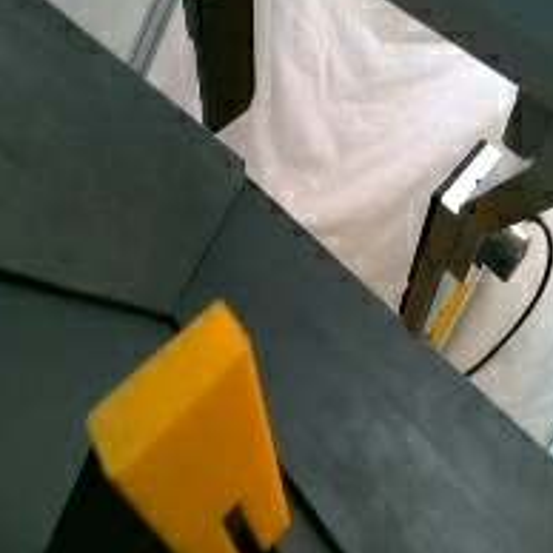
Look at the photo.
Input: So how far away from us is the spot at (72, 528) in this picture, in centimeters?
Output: 20.7cm
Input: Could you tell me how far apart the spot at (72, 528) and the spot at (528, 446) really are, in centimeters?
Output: 39.9cm
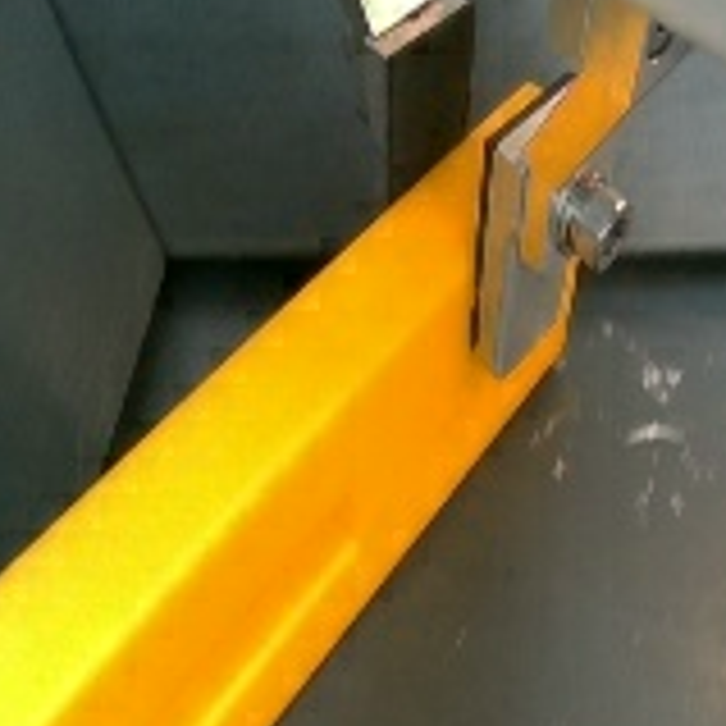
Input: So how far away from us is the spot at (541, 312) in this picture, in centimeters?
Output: 14.5cm
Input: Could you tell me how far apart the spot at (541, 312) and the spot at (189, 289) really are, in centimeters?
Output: 11.1cm
